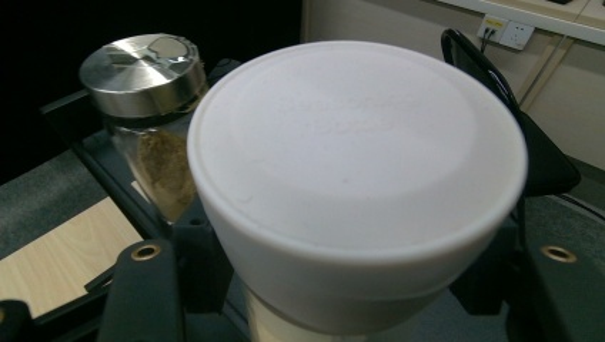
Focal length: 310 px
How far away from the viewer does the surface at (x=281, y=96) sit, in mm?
Close to 68 mm.
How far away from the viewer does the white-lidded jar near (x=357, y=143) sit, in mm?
Close to 59 mm.
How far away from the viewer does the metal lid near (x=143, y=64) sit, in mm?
Close to 181 mm.
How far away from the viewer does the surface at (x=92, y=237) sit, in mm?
Close to 604 mm.
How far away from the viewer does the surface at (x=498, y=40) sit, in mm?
Close to 1557 mm.
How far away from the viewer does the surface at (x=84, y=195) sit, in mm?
Close to 1433 mm.
